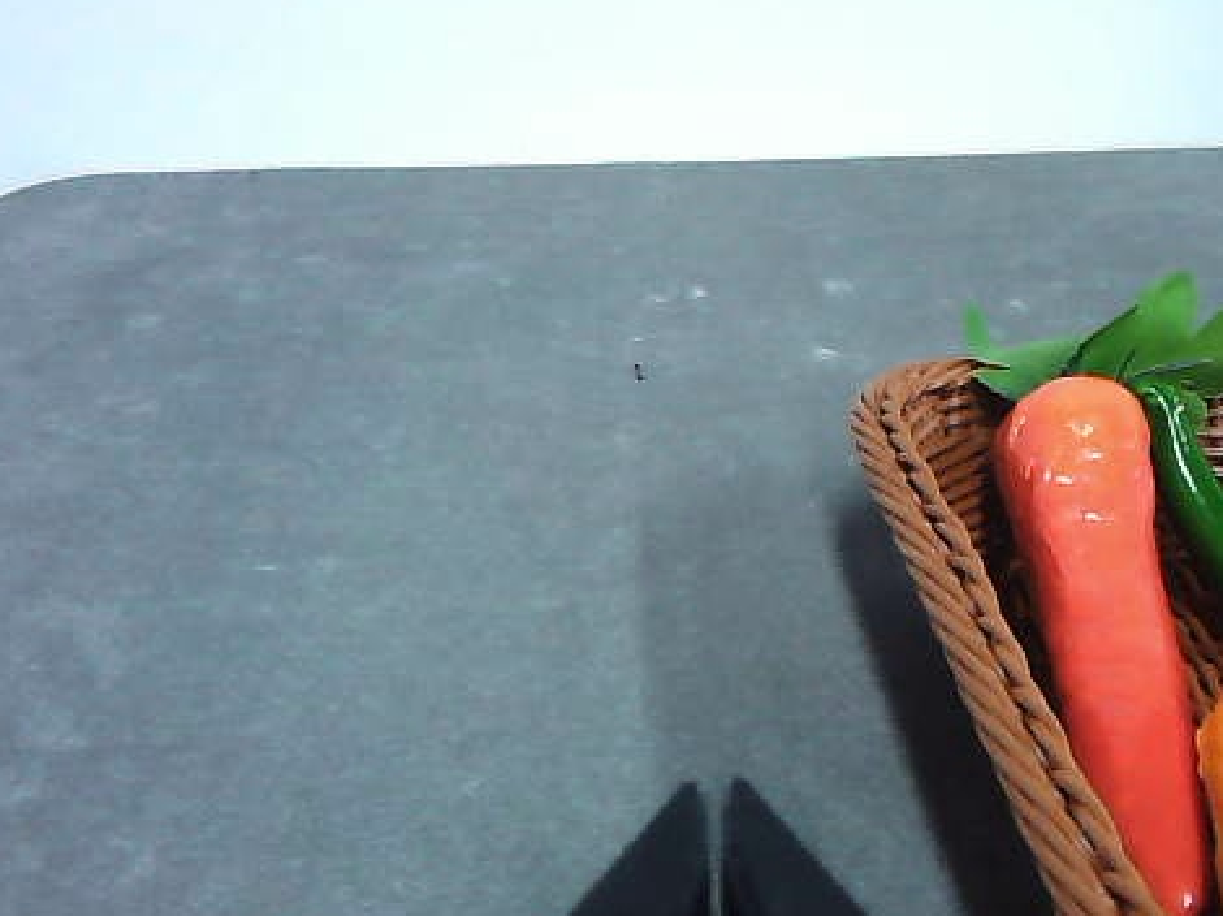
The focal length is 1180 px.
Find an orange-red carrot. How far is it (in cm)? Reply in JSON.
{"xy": [1075, 477], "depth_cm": 29.0}
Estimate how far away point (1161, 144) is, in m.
0.750
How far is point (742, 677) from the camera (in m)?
0.322
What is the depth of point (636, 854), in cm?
10.5
